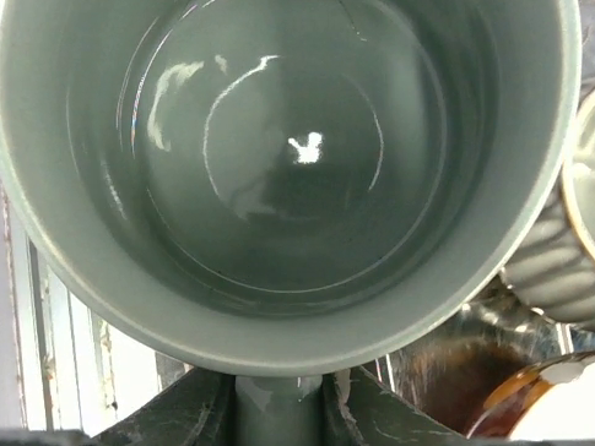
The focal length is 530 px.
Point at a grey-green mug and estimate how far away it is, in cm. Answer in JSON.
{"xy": [279, 137], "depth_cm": 13.5}
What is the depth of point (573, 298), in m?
0.185
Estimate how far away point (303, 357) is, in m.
0.083
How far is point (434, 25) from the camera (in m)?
0.112
